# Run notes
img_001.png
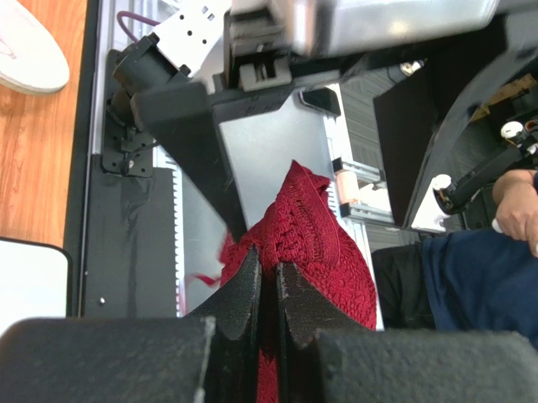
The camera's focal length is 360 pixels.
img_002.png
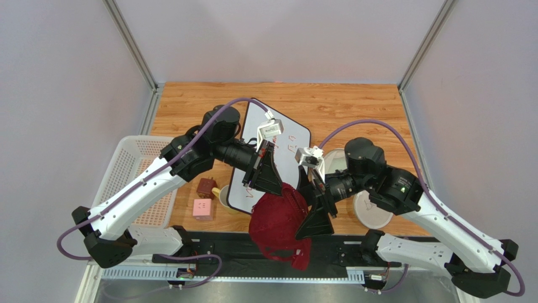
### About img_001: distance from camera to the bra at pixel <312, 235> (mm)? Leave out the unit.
140

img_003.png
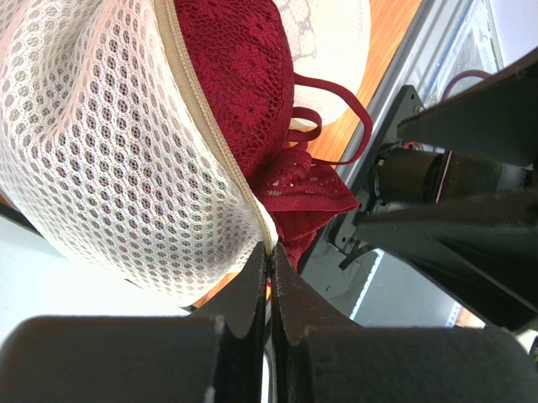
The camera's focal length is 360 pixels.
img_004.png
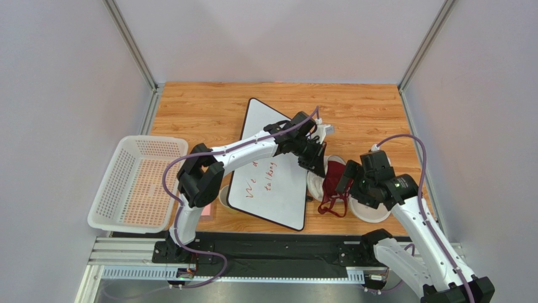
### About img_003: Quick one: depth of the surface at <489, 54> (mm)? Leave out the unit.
542

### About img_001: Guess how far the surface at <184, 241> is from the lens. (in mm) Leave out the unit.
530

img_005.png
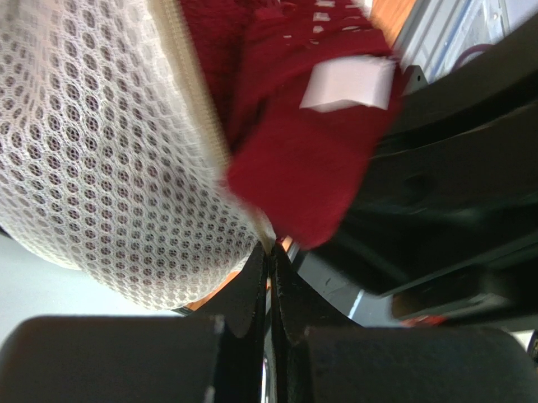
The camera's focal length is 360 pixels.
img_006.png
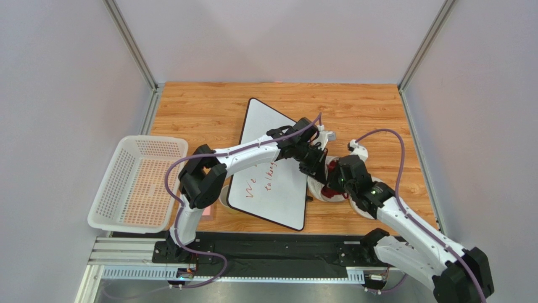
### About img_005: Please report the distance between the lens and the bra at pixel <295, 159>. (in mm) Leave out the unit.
104

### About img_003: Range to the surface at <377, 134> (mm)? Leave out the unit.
391

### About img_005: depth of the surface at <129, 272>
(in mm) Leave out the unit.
134

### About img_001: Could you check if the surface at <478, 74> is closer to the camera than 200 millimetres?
yes

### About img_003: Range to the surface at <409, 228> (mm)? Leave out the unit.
154

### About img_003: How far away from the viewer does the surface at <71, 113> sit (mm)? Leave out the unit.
110

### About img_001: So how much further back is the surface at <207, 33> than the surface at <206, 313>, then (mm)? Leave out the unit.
337

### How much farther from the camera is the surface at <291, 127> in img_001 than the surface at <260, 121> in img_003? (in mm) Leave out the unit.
631

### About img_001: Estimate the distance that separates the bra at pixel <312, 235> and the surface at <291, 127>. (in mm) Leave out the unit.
667

